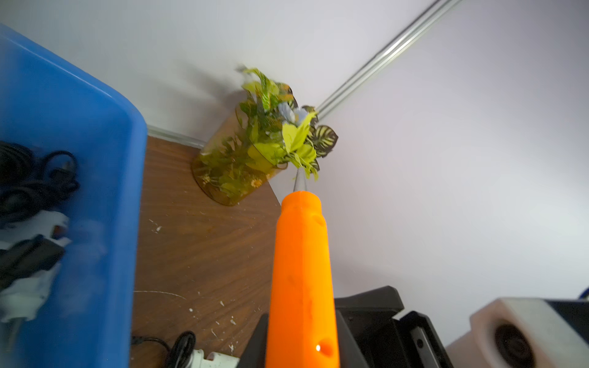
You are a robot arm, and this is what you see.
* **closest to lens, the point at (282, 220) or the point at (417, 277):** the point at (282, 220)
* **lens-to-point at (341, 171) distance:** 68.9 cm
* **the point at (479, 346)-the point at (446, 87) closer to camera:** the point at (479, 346)
